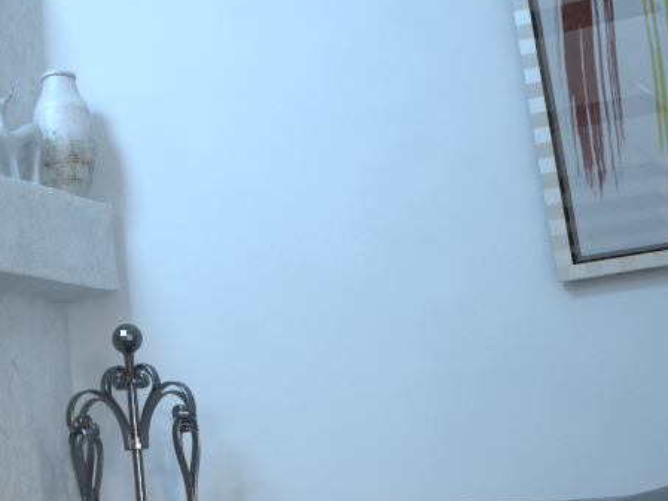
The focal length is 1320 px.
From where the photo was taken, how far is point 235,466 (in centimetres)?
315

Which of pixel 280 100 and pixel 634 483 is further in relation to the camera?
pixel 280 100

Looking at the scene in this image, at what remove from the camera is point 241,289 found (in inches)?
127

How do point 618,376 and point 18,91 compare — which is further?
point 18,91

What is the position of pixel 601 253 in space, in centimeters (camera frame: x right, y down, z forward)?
(59, 1, 299)

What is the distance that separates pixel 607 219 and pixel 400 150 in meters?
0.51

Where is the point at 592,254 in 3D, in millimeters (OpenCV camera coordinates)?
(571, 9, 2995)

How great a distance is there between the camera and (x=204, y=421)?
3188 millimetres

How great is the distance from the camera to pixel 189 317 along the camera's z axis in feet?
10.6

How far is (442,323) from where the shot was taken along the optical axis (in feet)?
10.1

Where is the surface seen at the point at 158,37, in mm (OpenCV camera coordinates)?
(-456, -554, 3396)

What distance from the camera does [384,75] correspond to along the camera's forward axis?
127 inches

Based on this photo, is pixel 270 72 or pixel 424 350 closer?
pixel 424 350

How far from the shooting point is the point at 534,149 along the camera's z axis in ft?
10.2

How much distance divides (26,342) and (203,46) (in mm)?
882

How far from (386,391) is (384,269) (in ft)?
0.94

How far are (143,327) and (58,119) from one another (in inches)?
22.0

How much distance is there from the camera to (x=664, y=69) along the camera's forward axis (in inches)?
119

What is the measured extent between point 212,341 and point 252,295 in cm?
15

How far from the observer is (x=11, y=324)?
306 cm

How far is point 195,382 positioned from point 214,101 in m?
0.71
